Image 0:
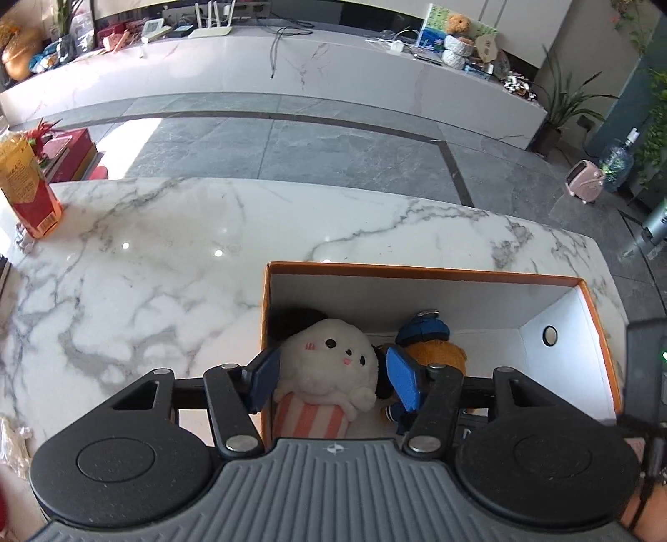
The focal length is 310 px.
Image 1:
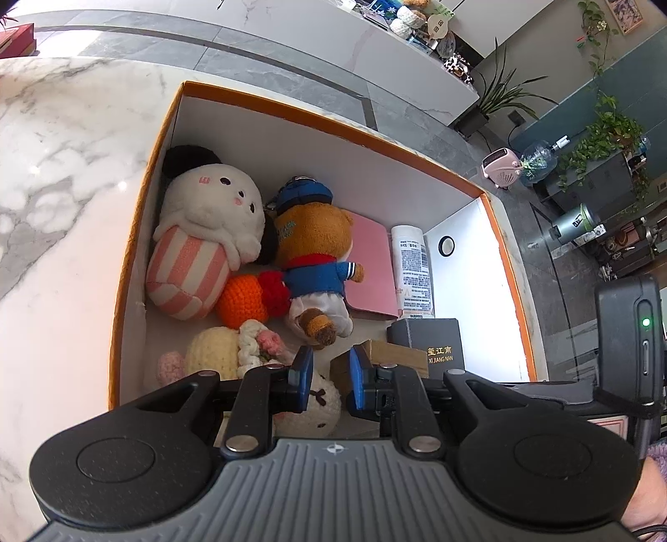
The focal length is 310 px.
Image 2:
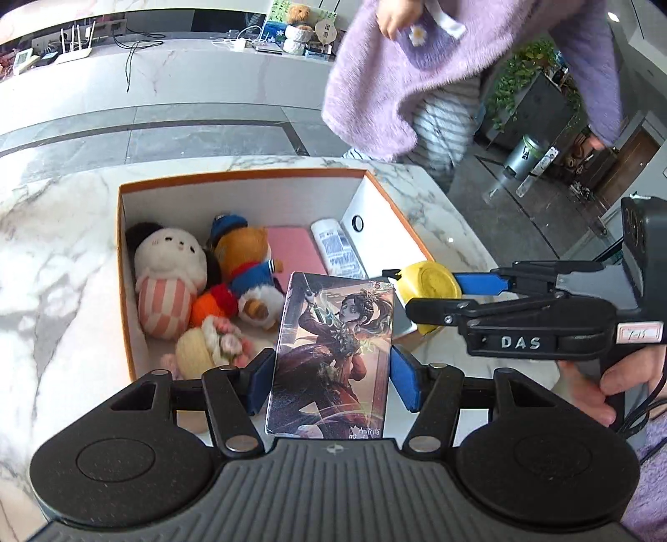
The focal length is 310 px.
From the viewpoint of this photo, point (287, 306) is 148 millimeters away.
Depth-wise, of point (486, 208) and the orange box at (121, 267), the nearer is the orange box at (121, 267).
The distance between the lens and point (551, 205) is 2498 millimeters.
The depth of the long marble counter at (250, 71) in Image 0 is 1162 millimeters.
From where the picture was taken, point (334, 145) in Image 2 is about 1444 millimeters away.
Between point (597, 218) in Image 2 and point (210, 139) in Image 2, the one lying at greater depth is point (597, 218) in Image 2.
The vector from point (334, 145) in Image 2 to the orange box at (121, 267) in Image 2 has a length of 1415 millimeters.
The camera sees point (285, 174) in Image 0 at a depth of 980 millimeters.
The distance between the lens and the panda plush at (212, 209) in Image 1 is 173 millimeters.
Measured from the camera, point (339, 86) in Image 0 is 1258 millimeters away.
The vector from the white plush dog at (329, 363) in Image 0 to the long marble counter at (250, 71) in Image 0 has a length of 1438 millimeters.
